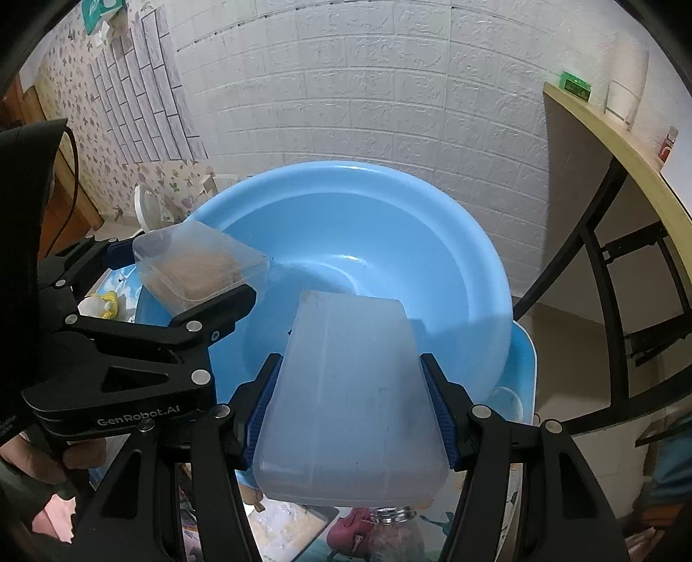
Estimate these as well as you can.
Operator: Is the spot at (283, 464) or the frosted lid at (350, 398) the nearer one?
Robot: the spot at (283, 464)
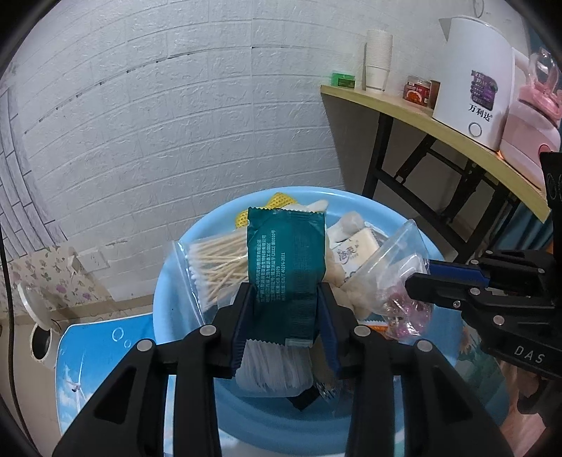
Operator: Is the red jar at (418, 89) or the wooden side table at (421, 116) the nearer one?
Robot: the wooden side table
